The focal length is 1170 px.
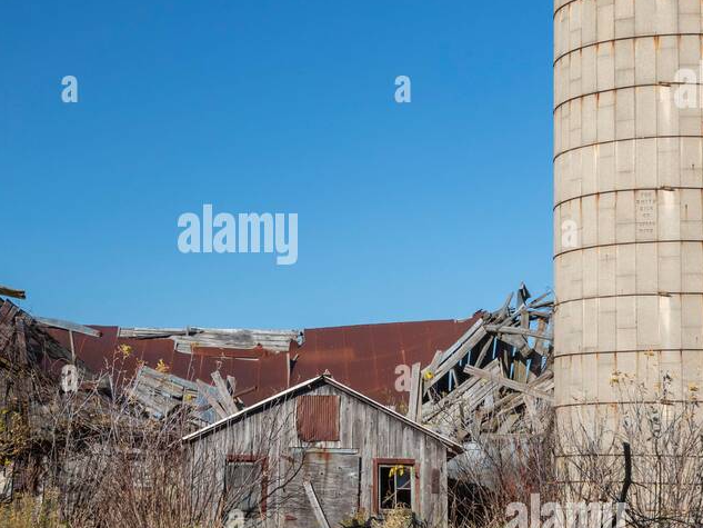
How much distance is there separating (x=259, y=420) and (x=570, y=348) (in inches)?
221

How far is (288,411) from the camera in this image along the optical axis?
813 inches

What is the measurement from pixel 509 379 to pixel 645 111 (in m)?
7.79

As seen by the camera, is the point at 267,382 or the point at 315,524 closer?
the point at 315,524

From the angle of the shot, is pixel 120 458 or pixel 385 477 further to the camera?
pixel 385 477

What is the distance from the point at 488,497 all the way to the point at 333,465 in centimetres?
270

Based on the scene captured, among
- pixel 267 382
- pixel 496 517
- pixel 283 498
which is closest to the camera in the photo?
pixel 496 517

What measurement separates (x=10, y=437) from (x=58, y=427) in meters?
0.87

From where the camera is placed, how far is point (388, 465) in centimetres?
2075

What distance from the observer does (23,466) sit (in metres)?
17.9

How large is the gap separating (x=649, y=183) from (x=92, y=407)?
9.16m

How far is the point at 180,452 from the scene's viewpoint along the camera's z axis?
60.5 ft

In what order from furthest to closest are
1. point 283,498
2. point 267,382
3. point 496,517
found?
point 267,382 → point 283,498 → point 496,517

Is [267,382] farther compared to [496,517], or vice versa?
[267,382]

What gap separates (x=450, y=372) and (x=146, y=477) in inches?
344

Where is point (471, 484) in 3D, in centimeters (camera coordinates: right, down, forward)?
(216, 400, 2146)

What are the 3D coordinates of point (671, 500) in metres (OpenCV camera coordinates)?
(3.95, 2.95, 14.90)

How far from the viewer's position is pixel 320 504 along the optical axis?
800 inches

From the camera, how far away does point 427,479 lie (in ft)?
68.3

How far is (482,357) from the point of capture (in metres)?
24.8

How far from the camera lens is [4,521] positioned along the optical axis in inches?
614

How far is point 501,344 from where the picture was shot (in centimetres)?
2536

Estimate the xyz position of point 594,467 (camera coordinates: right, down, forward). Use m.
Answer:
(3.37, 2.84, 16.64)
